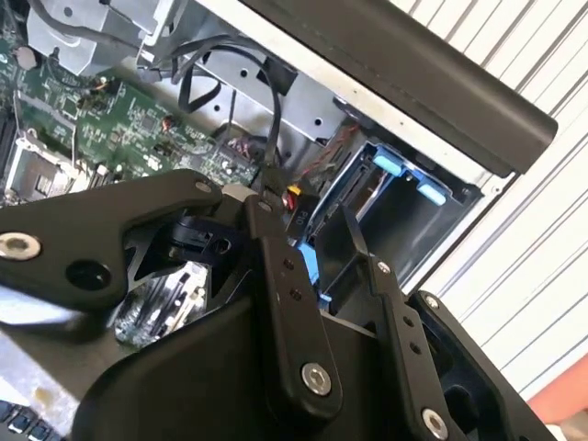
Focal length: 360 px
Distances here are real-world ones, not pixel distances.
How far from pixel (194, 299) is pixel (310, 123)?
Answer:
9.7 inches
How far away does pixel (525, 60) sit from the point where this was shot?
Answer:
12.4 inches
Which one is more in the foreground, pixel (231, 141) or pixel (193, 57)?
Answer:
Pixel (193, 57)
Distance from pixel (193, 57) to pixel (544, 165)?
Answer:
12.9 inches
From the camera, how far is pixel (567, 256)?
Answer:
14.5 inches
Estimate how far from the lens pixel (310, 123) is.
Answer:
10.0 inches
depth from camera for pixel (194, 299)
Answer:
15.8 inches
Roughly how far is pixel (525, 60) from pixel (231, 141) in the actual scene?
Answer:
10.7 inches
